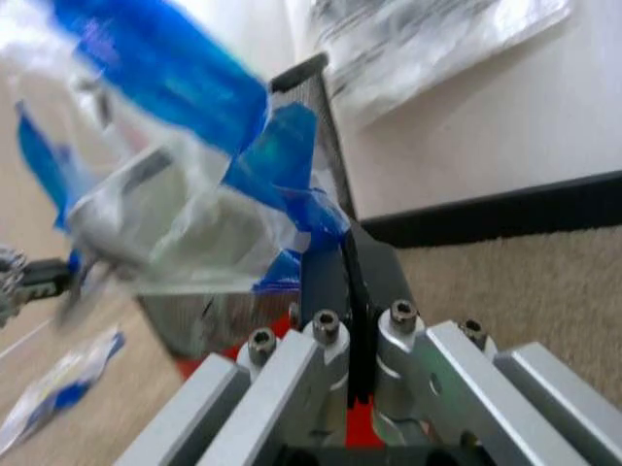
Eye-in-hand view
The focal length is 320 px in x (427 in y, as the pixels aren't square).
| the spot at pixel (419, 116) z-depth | 432 mm. |
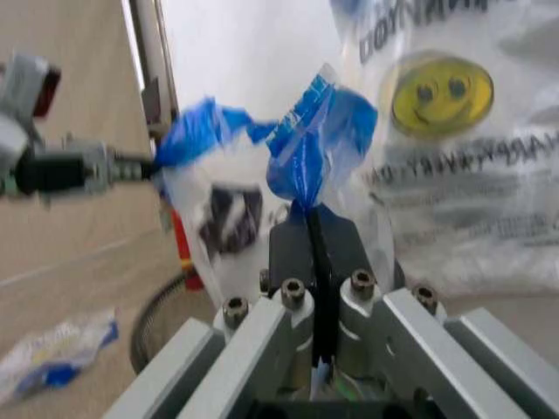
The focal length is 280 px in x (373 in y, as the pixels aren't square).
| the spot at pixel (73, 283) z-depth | 1367 mm. |
